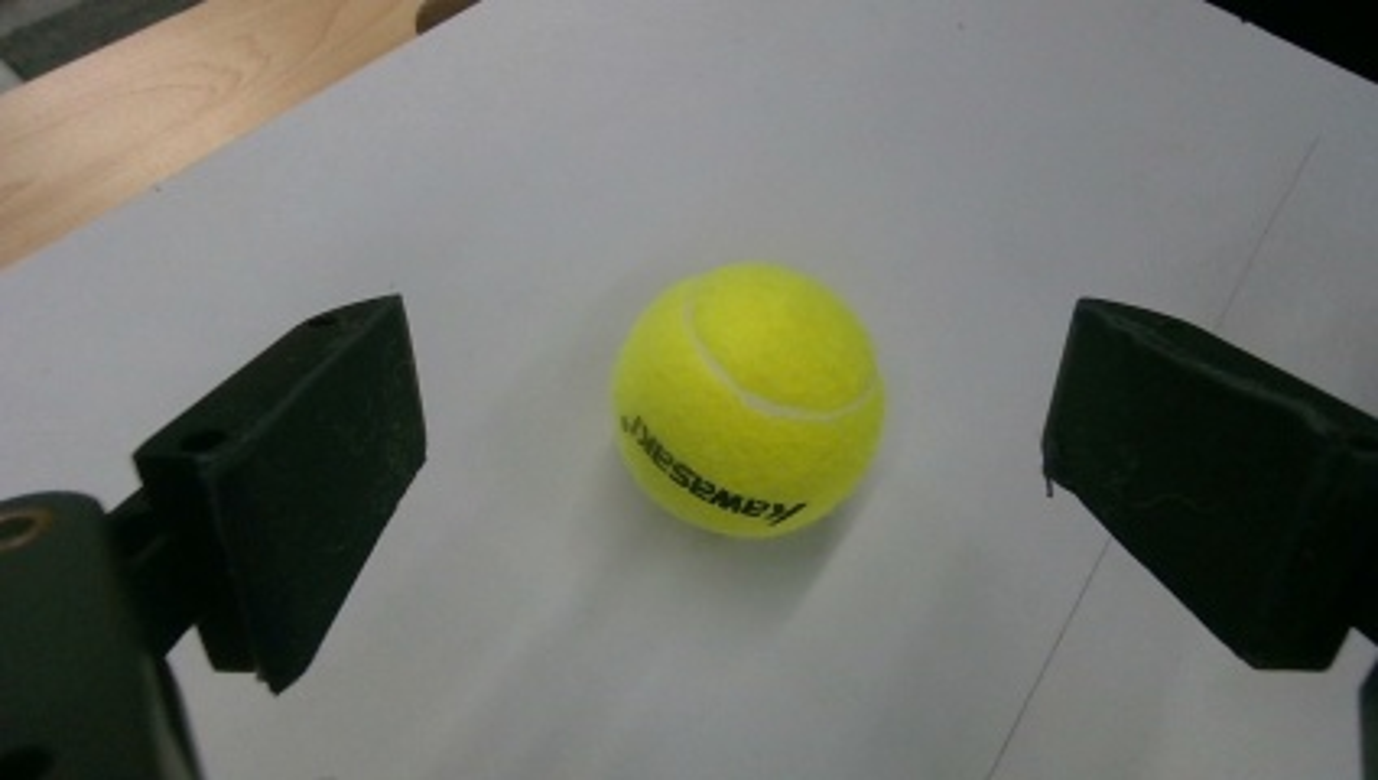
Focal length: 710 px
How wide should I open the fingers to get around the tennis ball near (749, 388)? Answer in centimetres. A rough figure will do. 6 cm.
